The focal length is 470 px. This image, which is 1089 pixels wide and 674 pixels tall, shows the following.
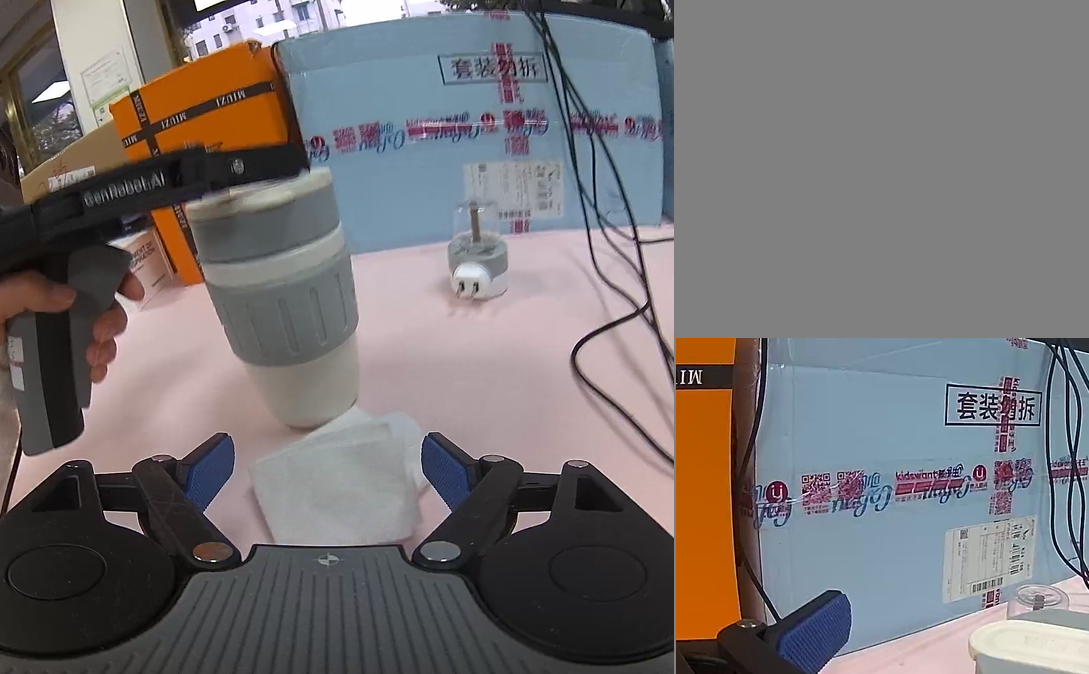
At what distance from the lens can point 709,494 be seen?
0.298 meters

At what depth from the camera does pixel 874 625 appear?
41.8 centimetres

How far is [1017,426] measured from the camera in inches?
18.31

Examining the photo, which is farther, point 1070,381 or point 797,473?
point 1070,381

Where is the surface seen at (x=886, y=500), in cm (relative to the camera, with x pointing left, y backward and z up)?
(-0.3, -39.8, 0.5)

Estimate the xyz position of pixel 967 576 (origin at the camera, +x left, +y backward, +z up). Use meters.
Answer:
(-0.085, -0.471, -0.072)

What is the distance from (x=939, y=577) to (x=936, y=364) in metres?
0.200

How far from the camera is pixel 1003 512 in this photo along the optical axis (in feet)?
1.572

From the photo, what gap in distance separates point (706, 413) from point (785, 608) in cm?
16.4

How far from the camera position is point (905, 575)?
426 millimetres

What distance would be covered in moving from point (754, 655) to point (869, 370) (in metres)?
0.304

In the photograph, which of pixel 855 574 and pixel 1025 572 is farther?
pixel 1025 572

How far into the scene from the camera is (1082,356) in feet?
1.617

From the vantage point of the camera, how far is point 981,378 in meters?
0.426

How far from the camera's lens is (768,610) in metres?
0.355

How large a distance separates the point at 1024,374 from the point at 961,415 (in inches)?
3.68

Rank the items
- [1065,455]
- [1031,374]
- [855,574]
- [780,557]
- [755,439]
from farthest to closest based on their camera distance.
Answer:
[1065,455]
[1031,374]
[855,574]
[780,557]
[755,439]

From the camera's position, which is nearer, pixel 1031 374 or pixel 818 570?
pixel 818 570

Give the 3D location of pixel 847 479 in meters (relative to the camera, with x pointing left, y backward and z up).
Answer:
(0.028, -0.373, 0.021)

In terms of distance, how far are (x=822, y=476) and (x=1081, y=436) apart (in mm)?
330

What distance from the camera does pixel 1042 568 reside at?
534 millimetres

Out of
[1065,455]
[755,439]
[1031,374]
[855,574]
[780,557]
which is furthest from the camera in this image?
[1065,455]

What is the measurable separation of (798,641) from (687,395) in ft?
0.692
